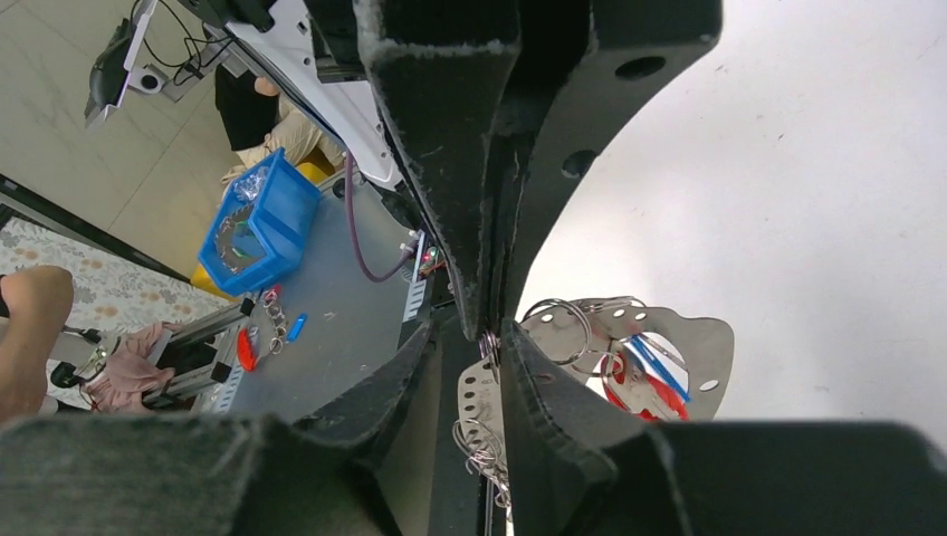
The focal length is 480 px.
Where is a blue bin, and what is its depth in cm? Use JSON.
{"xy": [284, 203], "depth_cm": 85.5}
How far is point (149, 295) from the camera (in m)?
2.25
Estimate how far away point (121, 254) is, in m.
2.29
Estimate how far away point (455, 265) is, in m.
0.13
